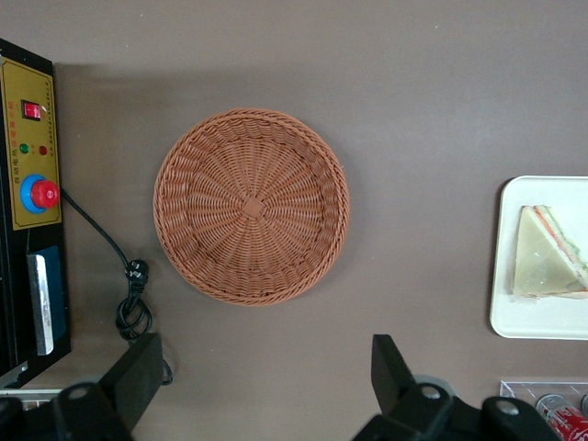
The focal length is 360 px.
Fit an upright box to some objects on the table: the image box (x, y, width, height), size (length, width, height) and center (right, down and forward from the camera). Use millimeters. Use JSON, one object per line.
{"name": "round wicker basket", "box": [153, 108, 196, 198], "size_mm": [285, 283, 54], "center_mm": [-64, -19, 554]}

